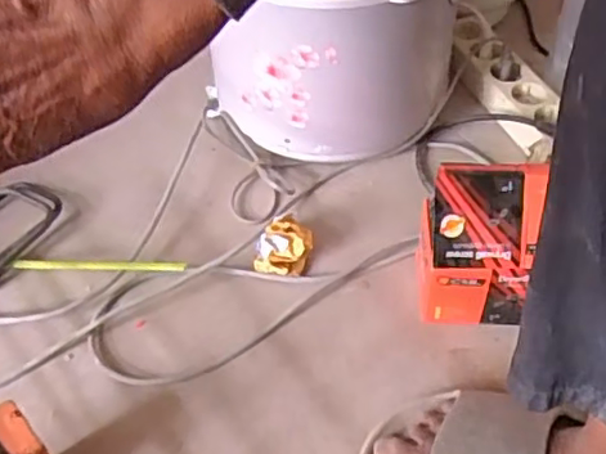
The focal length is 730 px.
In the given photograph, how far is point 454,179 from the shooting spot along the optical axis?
0.578 meters

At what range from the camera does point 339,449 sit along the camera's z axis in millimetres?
576

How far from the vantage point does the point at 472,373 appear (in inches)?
24.43

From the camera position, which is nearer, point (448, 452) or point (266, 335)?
point (448, 452)

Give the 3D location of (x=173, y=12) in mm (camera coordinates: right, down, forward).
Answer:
(-50, -83, 286)

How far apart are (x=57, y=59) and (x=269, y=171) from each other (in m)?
0.481

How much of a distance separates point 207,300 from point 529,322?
367 millimetres

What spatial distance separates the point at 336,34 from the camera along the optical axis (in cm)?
64.6

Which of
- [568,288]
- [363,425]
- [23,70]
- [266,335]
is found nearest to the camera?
[23,70]

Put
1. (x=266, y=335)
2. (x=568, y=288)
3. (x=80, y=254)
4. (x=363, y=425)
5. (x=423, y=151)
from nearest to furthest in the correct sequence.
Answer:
(x=568, y=288), (x=363, y=425), (x=266, y=335), (x=80, y=254), (x=423, y=151)

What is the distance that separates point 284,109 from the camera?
718 millimetres

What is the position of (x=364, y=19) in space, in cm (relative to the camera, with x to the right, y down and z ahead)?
(5.4, -18.1, 64.2)

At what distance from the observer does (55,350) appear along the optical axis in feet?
2.094

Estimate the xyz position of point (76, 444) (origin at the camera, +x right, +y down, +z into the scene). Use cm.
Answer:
(-17.7, 17.0, 58.5)

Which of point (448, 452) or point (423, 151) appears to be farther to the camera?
point (423, 151)

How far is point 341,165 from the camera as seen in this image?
772 millimetres

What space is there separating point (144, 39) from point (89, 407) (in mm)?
401

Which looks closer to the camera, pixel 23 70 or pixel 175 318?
pixel 23 70

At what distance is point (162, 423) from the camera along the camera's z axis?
1.965 ft

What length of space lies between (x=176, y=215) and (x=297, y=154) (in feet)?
0.453

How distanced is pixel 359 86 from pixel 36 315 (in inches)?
14.29

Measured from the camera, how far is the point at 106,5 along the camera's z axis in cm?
28.3

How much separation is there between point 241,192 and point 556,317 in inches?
17.40
